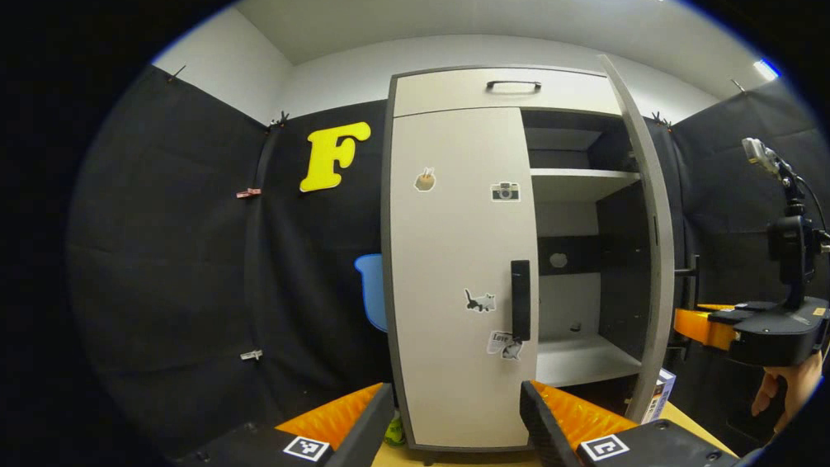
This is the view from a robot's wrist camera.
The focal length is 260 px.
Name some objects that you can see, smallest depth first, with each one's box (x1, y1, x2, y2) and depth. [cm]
1. white cabinet: [382, 67, 674, 450]; 42.8 cm
2. green object: [384, 413, 406, 446]; 58.9 cm
3. yellow letter F: [299, 121, 370, 192]; 87.0 cm

